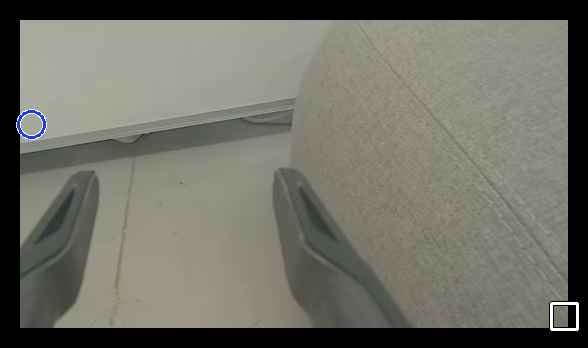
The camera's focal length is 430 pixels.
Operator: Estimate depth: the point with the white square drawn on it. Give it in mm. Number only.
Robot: 153
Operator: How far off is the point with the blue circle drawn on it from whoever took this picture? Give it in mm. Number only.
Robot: 587
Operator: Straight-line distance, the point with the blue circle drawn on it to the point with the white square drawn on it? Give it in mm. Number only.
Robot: 652
